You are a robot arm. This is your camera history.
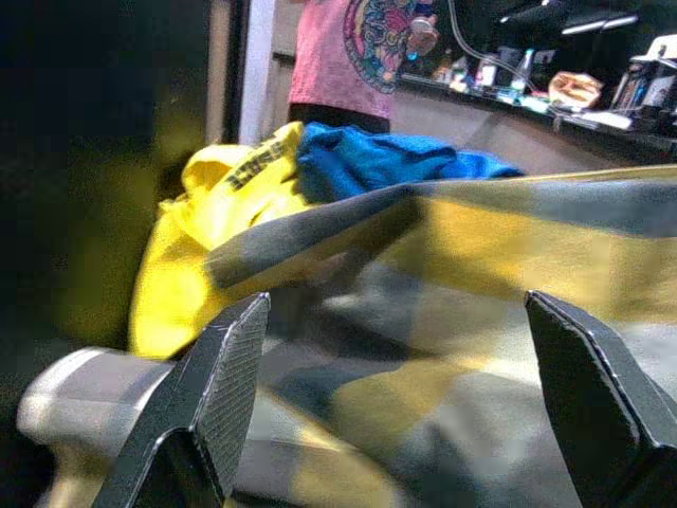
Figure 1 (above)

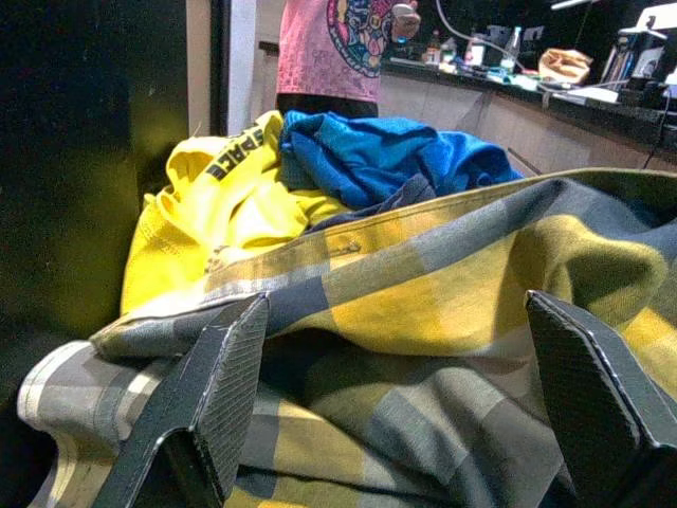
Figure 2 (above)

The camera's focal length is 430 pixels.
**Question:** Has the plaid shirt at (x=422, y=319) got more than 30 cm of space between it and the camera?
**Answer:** No.

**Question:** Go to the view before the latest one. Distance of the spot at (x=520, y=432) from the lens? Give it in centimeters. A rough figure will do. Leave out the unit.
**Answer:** 14

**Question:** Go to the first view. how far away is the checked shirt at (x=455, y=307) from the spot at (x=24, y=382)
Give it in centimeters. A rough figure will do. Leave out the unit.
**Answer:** 19

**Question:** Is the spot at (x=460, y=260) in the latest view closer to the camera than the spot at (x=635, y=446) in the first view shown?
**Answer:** No.

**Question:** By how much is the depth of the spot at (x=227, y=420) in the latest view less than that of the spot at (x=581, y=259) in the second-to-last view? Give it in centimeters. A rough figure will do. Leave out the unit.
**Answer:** 7

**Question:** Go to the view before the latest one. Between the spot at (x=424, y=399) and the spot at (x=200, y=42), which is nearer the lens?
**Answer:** spot at (x=424, y=399)

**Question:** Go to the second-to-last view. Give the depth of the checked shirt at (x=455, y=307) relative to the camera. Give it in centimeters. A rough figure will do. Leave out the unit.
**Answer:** 17

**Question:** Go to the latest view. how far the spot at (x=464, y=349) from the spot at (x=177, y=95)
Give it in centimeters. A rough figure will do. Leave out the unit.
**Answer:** 33

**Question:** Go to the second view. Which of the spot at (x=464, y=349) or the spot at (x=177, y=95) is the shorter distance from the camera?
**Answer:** spot at (x=464, y=349)

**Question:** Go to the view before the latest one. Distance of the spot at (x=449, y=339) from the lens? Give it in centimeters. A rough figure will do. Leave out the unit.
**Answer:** 17

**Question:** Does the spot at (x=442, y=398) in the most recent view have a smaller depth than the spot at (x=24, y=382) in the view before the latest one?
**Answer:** Yes.

